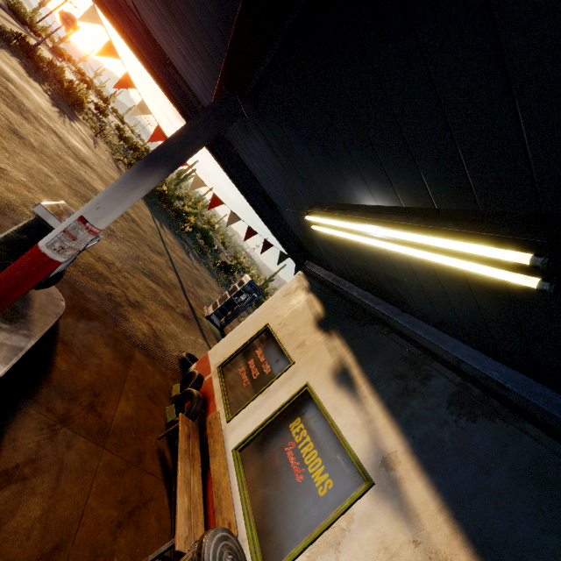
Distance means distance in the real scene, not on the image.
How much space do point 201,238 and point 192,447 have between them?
36.0m

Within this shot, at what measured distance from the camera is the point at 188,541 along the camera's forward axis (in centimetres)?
317

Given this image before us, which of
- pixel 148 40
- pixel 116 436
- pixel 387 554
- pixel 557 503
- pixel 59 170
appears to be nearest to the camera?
pixel 557 503

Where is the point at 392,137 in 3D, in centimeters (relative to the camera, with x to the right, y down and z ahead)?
(74, -95, 186)

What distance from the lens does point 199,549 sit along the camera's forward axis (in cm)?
273

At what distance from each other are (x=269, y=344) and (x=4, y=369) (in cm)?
405

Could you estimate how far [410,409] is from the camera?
3217mm

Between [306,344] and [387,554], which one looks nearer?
[387,554]

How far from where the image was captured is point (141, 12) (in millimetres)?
4184

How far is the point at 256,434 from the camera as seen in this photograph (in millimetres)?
4332

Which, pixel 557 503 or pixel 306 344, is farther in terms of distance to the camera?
pixel 306 344

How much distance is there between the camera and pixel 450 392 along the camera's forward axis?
309 centimetres

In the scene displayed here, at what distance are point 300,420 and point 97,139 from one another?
28.1 m

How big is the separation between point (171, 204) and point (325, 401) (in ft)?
101

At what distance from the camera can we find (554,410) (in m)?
2.32

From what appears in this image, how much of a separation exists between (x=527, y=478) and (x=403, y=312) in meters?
2.13

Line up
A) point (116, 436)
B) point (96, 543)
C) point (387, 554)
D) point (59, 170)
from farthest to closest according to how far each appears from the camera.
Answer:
point (59, 170) → point (116, 436) → point (96, 543) → point (387, 554)

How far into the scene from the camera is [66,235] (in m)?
2.82

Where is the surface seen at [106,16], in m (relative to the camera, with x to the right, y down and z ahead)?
(-2.99, -4.53, 4.81)

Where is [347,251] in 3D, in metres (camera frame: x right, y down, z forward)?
(1.01, -0.44, 4.23)

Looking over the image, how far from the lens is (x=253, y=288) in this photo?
1323 centimetres

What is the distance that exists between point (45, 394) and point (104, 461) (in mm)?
1152

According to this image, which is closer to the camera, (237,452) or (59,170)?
(237,452)
